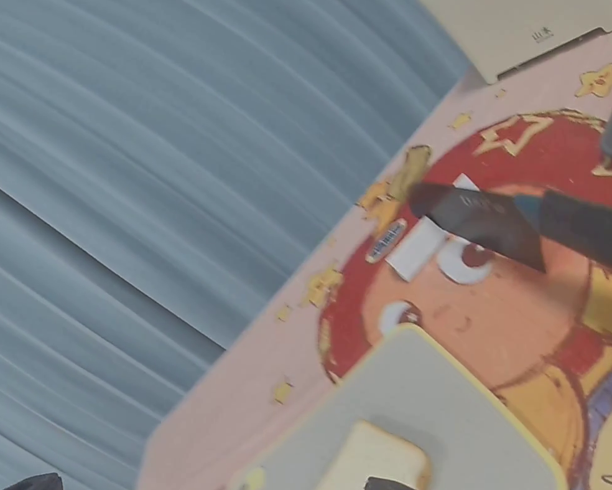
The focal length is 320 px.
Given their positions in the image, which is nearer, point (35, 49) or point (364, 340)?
point (364, 340)

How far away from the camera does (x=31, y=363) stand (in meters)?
0.946

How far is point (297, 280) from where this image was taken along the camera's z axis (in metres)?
0.538

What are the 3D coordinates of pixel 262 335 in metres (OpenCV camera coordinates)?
(-0.066, 0.142, 0.497)

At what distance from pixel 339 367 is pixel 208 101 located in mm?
858

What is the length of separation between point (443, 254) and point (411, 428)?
0.164 metres

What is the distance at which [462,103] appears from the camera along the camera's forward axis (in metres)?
0.480

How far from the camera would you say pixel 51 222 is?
0.827 metres

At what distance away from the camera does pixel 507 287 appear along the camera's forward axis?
228 millimetres

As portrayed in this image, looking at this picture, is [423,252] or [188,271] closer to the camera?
[423,252]

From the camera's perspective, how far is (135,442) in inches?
44.01

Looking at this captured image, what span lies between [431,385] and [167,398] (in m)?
1.194

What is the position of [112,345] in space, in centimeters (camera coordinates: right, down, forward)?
(-68.5, 34.4, 97.3)

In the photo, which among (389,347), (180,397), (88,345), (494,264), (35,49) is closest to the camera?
(494,264)

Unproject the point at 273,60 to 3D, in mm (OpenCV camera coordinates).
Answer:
(-67, -536, 909)

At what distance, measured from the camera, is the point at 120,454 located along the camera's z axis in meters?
1.124

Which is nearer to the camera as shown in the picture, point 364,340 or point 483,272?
point 483,272

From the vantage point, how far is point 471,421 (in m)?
0.174

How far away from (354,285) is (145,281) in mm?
790

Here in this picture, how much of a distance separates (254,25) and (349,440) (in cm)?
104.2

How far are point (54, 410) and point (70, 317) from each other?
55.8 centimetres

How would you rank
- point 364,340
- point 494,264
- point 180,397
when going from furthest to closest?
point 180,397 > point 364,340 > point 494,264

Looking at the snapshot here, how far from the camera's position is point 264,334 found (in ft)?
1.628
